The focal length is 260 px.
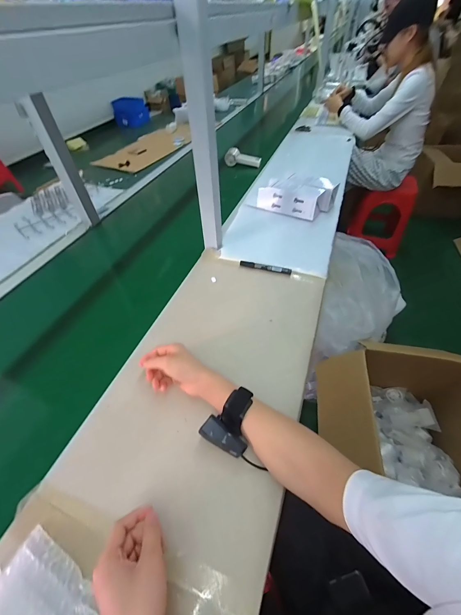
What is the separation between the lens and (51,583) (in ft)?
0.975

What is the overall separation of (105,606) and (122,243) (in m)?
0.911

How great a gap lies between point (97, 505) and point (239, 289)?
0.513 metres

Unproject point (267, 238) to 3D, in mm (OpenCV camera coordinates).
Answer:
(113, -211, 791)

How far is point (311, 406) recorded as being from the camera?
99.7cm

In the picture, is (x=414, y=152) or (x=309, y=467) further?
(x=414, y=152)

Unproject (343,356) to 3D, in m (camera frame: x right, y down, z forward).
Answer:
(0.377, 0.163, 0.854)

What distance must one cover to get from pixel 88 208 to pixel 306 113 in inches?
57.62

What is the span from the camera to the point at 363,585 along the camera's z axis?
35.9 centimetres

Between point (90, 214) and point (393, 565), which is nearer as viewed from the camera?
point (393, 565)

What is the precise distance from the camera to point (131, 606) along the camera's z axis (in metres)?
0.244

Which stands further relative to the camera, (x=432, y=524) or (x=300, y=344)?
(x=300, y=344)

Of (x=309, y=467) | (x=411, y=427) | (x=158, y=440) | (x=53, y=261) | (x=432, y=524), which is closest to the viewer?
(x=432, y=524)

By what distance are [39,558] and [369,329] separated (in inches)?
42.51

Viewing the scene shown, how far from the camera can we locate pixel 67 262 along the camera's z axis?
0.808 meters

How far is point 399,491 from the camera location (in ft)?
0.867

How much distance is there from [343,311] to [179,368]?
0.780 m

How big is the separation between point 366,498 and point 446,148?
2496 mm

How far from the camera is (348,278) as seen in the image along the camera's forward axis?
1101 millimetres

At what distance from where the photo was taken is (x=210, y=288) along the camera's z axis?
2.284 feet

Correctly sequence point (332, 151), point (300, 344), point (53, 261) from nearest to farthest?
point (300, 344) → point (53, 261) → point (332, 151)

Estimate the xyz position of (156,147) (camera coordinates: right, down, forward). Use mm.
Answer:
(-362, -778, 1251)

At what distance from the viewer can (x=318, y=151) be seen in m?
1.091
